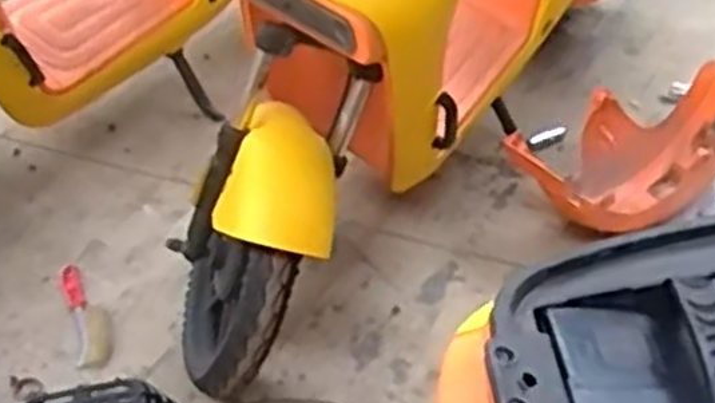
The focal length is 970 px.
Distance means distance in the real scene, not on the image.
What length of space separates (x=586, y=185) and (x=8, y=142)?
3.729ft

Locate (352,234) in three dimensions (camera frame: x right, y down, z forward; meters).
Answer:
(-0.010, 0.059, 1.698)

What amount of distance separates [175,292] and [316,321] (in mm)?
245

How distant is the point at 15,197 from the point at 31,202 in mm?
34

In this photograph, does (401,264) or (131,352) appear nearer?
(131,352)

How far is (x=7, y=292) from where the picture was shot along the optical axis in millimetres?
1599

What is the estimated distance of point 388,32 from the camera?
1175 millimetres

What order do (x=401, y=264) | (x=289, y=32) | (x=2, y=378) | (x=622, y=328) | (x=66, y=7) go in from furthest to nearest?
(x=66, y=7) → (x=401, y=264) → (x=2, y=378) → (x=289, y=32) → (x=622, y=328)

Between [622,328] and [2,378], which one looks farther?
[2,378]

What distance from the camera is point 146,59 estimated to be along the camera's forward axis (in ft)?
6.364

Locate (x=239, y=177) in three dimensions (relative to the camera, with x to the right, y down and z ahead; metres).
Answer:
(-0.154, -0.031, 1.260)

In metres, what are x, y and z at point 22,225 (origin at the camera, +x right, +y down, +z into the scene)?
(-0.611, 0.044, 1.735)

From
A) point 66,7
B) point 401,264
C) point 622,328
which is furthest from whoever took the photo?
point 66,7

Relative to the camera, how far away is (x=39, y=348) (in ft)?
4.924

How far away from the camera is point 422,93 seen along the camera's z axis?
4.172ft

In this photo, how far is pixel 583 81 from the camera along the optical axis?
209.4 centimetres

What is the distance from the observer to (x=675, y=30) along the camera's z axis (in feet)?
7.264

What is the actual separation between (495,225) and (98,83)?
30.45 inches

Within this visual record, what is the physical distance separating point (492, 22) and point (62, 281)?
0.854 meters

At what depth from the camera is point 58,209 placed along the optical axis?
178.1 cm

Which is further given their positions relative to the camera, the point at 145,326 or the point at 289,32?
the point at 145,326

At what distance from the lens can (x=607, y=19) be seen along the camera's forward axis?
2277 millimetres

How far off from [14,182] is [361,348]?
818 millimetres
